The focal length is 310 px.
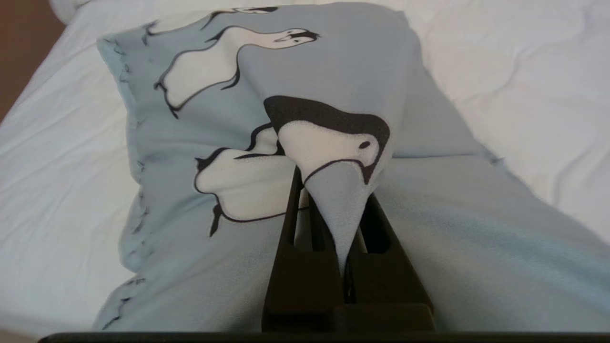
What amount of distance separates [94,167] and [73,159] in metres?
0.06

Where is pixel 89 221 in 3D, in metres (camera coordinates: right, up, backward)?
(-0.397, -0.089, -0.558)

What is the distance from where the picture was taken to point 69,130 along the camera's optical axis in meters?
0.69

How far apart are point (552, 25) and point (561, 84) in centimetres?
18.4

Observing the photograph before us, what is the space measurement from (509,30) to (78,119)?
1007 millimetres

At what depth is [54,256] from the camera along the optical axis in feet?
1.76

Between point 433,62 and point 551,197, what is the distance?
0.36 metres

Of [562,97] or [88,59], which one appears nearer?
[562,97]

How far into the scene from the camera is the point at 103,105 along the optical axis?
71.4 cm

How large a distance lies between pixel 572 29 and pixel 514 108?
0.928 feet

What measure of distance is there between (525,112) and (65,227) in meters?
0.88

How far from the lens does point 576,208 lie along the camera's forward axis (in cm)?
46.6

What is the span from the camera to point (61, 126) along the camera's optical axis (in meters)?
0.69

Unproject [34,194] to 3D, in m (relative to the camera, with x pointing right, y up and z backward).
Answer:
(-0.543, -0.042, -0.605)

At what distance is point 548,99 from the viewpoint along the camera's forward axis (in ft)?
1.90

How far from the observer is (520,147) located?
53.1cm

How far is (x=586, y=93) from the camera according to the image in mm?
573

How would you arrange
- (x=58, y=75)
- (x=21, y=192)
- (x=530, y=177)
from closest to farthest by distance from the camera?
(x=530, y=177) → (x=21, y=192) → (x=58, y=75)

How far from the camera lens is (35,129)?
702 mm

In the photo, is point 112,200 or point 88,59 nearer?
point 112,200

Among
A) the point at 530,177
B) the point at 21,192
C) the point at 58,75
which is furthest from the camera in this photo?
the point at 58,75

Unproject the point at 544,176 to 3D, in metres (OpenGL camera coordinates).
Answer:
(0.392, -0.007, -0.499)
